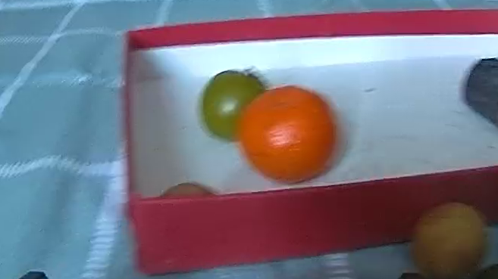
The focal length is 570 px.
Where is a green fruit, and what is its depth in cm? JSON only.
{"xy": [229, 91], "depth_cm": 26.5}
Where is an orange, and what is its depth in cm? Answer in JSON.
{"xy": [287, 129], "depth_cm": 22.9}
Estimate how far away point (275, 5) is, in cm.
50.4
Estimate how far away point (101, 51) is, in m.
0.406
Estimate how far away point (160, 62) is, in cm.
34.7
